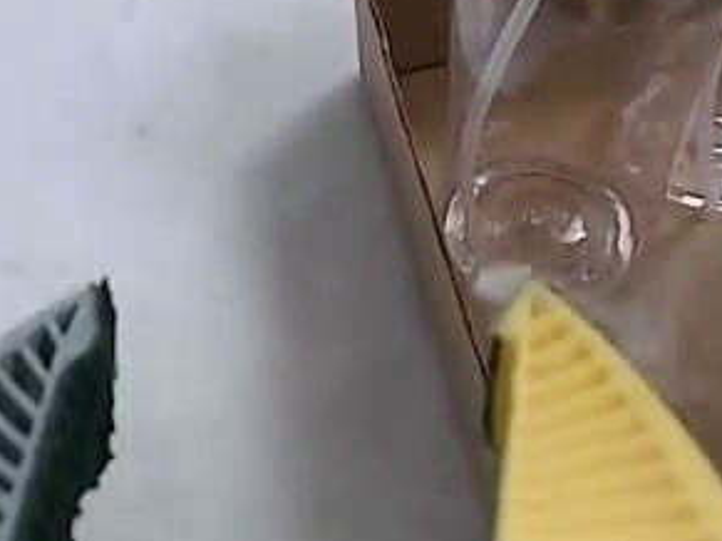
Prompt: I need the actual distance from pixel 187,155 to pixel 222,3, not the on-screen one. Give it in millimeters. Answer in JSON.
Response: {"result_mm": 51}

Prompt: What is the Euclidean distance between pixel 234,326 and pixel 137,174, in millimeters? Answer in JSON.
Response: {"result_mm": 47}

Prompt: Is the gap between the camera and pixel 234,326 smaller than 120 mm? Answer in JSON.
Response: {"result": false}

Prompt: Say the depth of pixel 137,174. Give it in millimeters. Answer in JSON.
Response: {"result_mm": 253}

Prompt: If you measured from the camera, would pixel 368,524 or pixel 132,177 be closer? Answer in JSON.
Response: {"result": "pixel 368,524"}

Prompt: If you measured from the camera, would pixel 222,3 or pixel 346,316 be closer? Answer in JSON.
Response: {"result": "pixel 346,316"}

